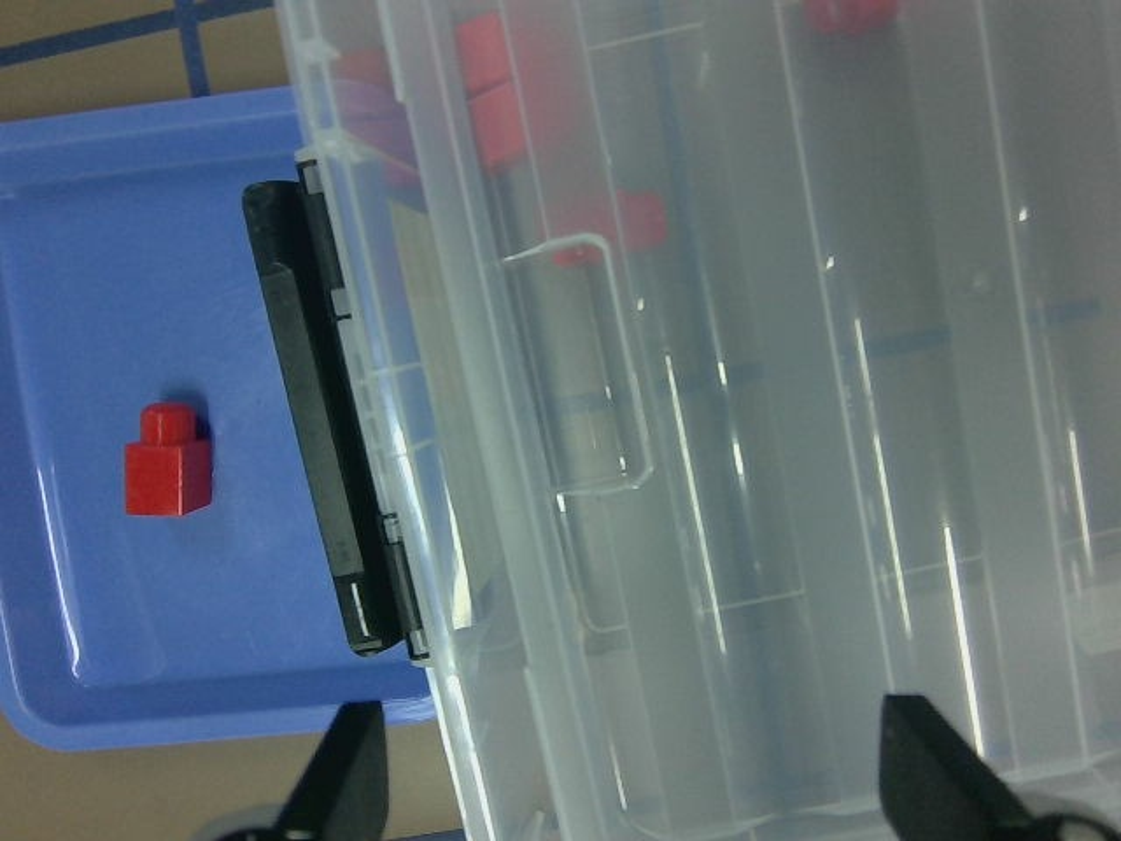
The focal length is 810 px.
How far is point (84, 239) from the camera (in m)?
0.435
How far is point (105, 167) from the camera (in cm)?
42.8
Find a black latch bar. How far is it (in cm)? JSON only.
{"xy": [323, 458], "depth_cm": 29.6}
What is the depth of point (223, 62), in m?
0.424
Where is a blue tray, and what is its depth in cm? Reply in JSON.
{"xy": [104, 261], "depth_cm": 43.6}
